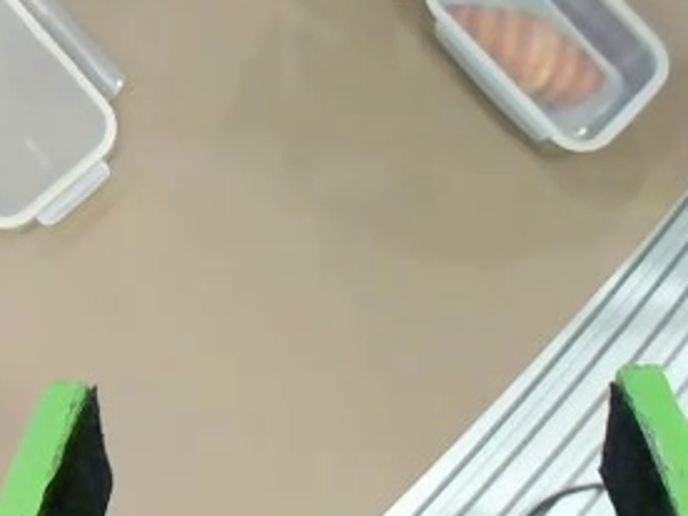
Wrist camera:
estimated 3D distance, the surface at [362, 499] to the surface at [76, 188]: 31.1 centimeters
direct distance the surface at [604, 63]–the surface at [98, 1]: 41.9 centimeters
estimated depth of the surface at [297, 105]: 69.0 centimeters
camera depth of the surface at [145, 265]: 65.4 centimeters
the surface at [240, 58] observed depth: 69.0 centimeters
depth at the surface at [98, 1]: 67.9 centimeters
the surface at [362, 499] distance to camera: 65.1 centimeters
